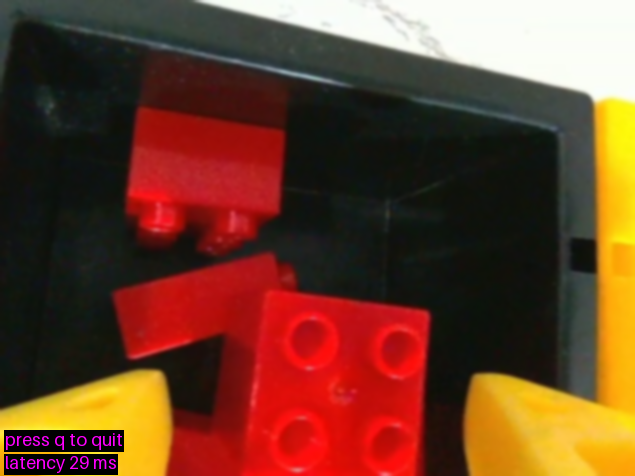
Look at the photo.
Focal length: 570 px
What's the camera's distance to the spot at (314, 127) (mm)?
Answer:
~121 mm.
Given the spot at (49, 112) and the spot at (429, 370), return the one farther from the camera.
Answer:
The spot at (429, 370).
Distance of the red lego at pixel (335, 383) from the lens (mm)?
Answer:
~98 mm.
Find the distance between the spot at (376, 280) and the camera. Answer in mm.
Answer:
~178 mm.
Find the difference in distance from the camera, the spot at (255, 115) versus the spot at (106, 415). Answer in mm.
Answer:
~41 mm.
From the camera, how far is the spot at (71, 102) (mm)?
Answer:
~115 mm.
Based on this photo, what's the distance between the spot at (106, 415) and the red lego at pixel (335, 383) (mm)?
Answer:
~38 mm.
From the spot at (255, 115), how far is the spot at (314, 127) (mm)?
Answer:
~13 mm.
